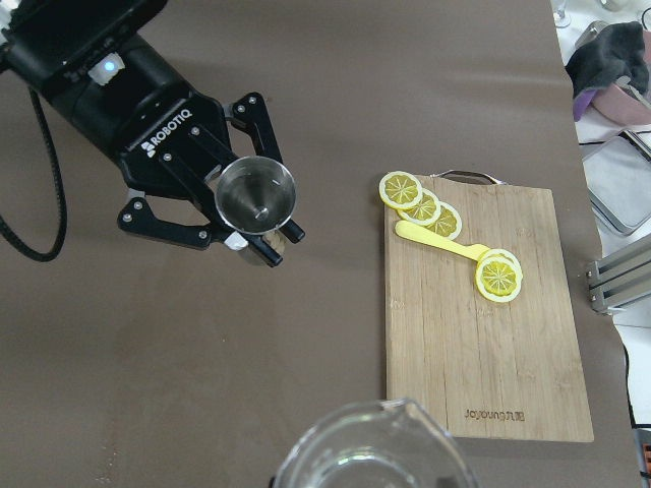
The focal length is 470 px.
Operator: What's the camera depth reading for point column 200, row 68?
Robot: 67.4 cm
Operator: What's the camera depth reading for point column 114, row 280?
Robot: 53.9 cm
Operator: What's the camera depth reading for point column 510, row 112?
Robot: 72.8 cm
Operator: What's the camera depth reading for point column 598, row 44?
Robot: 83.0 cm
Operator: What's the camera depth reading for point column 316, row 74?
Robot: 70.2 cm
Operator: What's the camera depth reading for point column 108, row 134?
Robot: 29.7 cm
